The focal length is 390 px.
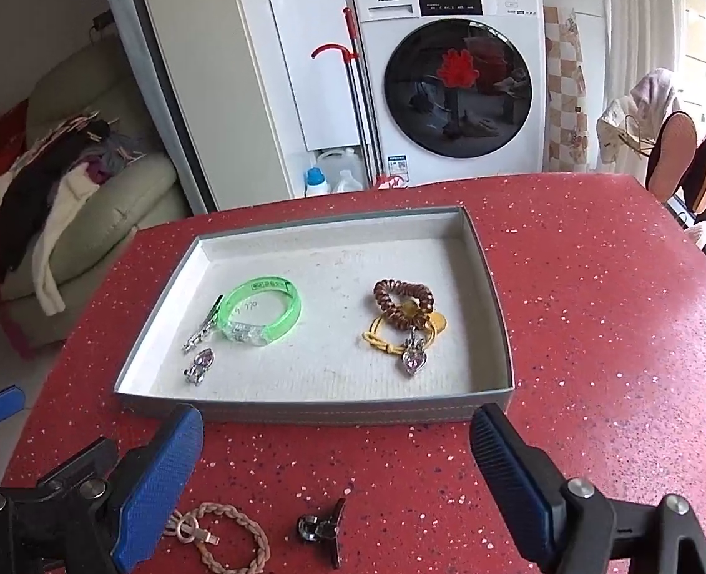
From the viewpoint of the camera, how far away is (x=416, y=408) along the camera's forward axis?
222mm

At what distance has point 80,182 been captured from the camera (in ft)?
3.00

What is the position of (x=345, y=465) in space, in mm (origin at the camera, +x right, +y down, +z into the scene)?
(-4, 113, 226)

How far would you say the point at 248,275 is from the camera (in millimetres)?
388

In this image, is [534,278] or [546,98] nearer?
[534,278]

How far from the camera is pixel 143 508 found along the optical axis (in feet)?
0.22

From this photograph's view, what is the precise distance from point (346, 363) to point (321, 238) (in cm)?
15.8

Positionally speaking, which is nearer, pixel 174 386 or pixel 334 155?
pixel 174 386

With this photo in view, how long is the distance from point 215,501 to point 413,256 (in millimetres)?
275

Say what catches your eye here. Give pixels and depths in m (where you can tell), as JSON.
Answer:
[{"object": "beige braided tie", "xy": [226, 543]}, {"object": "silver charm", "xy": [200, 368], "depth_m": 0.294}, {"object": "green bangle", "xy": [264, 309]}, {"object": "grey shallow tray", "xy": [320, 412], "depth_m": 0.232}]

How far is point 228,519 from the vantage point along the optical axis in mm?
203

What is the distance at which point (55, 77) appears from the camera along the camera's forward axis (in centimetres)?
109.7

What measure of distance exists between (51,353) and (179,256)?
1249 mm

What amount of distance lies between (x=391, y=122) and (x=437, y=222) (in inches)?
38.13

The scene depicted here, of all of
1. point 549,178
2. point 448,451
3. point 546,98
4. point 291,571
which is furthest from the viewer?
point 546,98

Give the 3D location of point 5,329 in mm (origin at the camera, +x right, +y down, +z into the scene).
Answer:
(-1208, 128, 924)

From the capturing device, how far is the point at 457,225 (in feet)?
1.22

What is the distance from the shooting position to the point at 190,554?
185 mm
